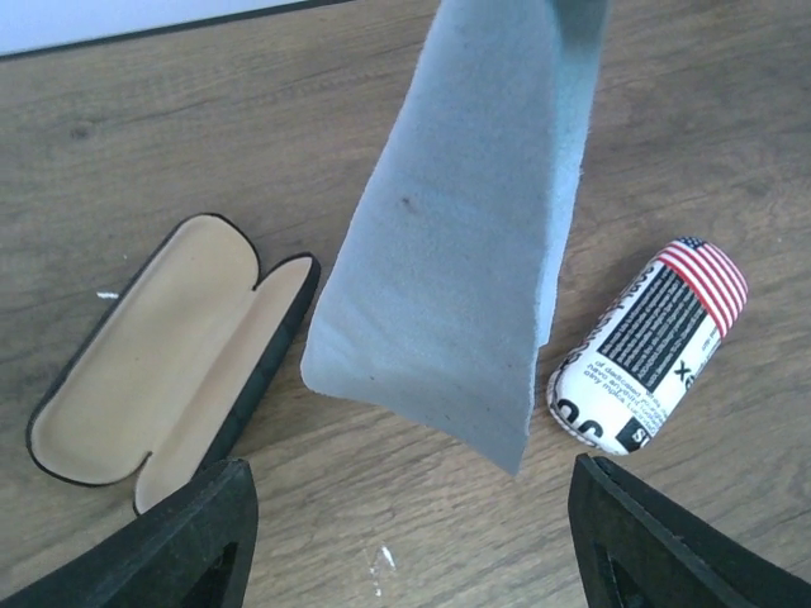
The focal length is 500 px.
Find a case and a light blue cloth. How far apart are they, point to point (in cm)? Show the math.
Case: at (156, 398), depth ~ 27.9 cm
Light blue cloth: at (435, 309), depth ~ 8.6 cm
Gap across the image ~ 15.6 cm
Depth gap = 27.9 - 8.6 = 19.3 cm
Straight-line distance = sqrt(gap across the image**2 + depth gap**2) = sqrt(15.6**2 + 19.3**2) = 24.8 cm
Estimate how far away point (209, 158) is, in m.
0.36
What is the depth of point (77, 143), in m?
0.36
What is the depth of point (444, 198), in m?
0.07
